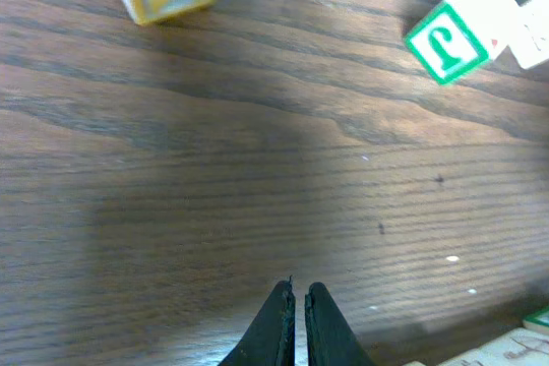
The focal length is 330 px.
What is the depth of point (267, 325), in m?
0.067
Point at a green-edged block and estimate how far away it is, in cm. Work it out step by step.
Location: (445, 46)
Edge pixels: (424, 65), (469, 28)
Size in the image = √((469 - 424)² + (65 - 28)²) = 58 px
True size ≈ 2.5 cm
Distance from the camera = focal length · true size / size in the image = 330 · 2.5 / 58 = 14.2 cm
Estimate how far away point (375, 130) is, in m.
0.143
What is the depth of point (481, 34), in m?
0.129
